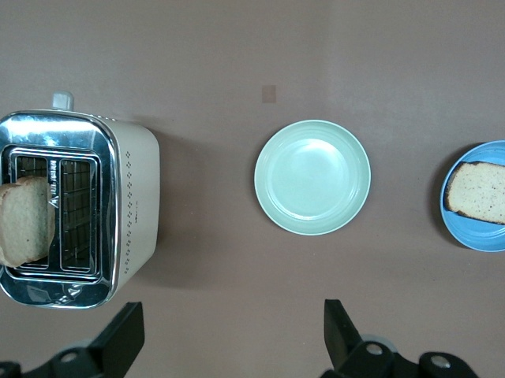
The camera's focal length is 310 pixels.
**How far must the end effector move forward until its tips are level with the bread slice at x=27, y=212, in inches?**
Roughly 7.7 in.

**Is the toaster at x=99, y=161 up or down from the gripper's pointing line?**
Up.

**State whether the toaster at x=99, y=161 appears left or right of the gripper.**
Left.

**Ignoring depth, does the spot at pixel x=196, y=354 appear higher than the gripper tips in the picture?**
No.

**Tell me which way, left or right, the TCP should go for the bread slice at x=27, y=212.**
Left.

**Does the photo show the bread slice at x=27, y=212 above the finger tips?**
Yes.

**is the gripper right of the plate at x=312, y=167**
No.

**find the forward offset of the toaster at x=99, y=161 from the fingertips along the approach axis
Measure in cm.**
Roughly 20.5 cm.

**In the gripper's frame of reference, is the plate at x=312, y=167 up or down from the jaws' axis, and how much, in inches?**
Up by 2.9 in.

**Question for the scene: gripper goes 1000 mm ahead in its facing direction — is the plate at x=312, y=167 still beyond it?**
No.

